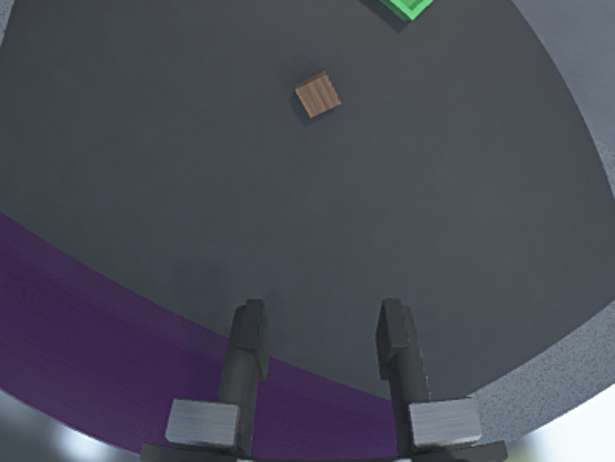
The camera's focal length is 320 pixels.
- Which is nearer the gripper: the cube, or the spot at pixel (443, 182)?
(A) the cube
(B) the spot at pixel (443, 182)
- A
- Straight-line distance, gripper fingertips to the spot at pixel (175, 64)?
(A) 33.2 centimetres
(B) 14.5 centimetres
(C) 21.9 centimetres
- A
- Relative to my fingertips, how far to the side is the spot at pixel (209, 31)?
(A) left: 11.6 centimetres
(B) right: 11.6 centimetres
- A
